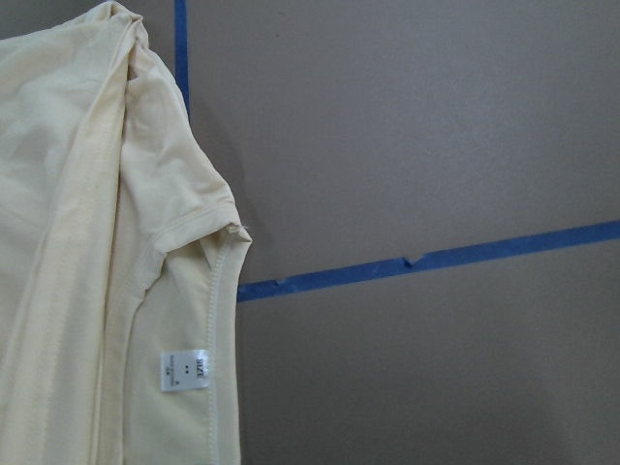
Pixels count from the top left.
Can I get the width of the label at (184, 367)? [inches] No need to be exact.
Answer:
The label at (184, 367) is approximately 1in in width.
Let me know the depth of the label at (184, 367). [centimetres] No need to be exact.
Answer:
The z-distance from the camera to the label at (184, 367) is 24cm.
